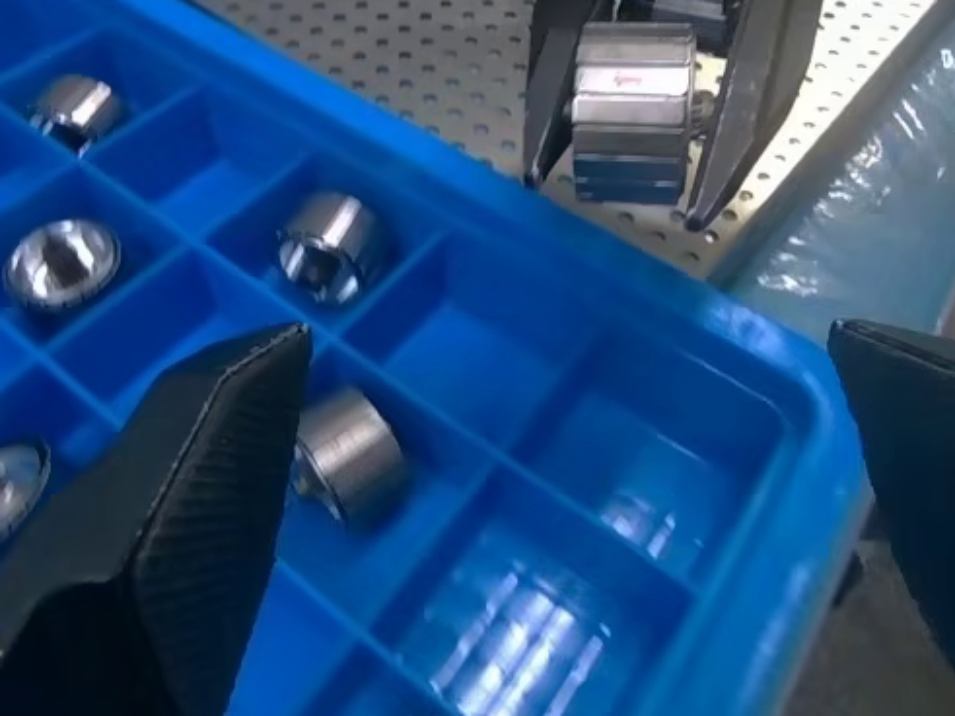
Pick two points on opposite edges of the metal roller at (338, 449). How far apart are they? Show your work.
True size: about 3.3 cm
Opposite edges: (316, 405), (372, 517)
Size in pixels = sqrt((372 - 316)^2 + (517 - 405)^2) = 125 px
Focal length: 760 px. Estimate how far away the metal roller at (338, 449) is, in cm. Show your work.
Distance from the camera = focal length * true size / size in pixels = 760 * 3.3 / 125 = 20.1 cm
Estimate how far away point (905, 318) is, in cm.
26.3
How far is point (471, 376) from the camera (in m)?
0.233
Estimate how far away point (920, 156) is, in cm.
31.5
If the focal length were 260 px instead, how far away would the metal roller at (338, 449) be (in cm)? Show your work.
Distance from the camera = focal length * true size / size in pixels = 260 * 3.3 / 125 = 6.9 cm
